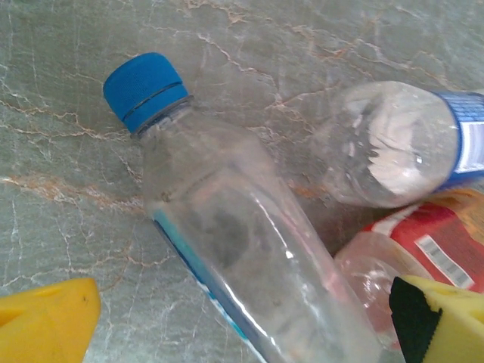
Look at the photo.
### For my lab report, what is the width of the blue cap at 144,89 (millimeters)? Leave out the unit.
29

